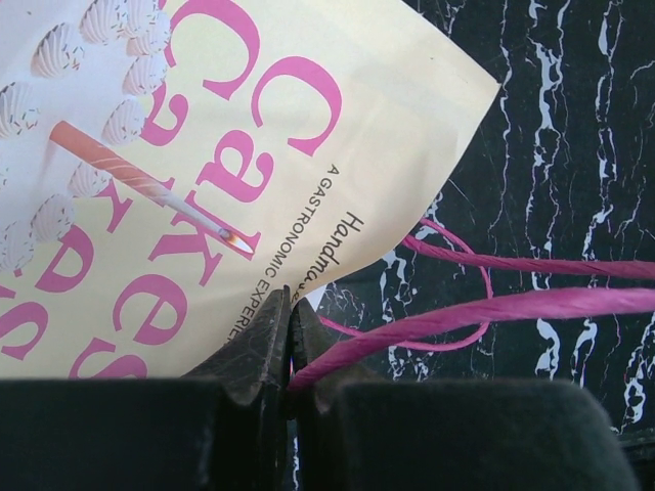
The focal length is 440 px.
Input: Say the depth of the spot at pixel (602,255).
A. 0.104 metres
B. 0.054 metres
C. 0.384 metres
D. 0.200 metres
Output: C.
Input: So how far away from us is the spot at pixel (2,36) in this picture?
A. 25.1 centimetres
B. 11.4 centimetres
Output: B.
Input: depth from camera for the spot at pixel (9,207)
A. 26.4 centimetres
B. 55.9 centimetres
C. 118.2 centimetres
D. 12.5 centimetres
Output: D.
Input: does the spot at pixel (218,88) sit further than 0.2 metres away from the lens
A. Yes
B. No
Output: B.
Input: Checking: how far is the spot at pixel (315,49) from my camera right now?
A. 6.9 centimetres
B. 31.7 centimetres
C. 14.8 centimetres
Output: C.
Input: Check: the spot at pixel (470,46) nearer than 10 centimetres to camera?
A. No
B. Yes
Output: A.
